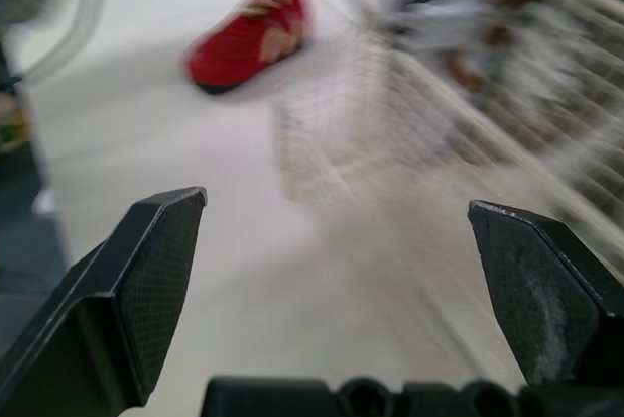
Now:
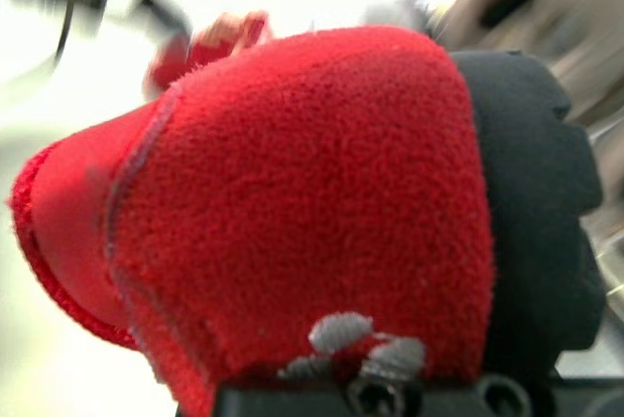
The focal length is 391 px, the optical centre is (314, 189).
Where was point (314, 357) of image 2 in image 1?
out of view
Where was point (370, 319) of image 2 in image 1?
out of view
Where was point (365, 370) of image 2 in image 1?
moved
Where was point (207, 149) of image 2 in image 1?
out of view
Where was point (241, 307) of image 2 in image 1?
out of view
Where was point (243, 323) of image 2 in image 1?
out of view
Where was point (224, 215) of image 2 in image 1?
out of view
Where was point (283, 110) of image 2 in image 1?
out of view
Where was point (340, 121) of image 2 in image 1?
out of view
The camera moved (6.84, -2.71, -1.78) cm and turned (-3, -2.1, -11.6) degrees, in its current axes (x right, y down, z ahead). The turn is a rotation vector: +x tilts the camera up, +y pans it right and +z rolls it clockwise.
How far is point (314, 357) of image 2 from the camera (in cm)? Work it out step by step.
In image 1: out of view, so can't triangulate
Estimated depth ≈ 6.2 cm
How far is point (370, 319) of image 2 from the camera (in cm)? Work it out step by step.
In image 1: out of view, so can't triangulate
Estimated depth ≈ 5.9 cm
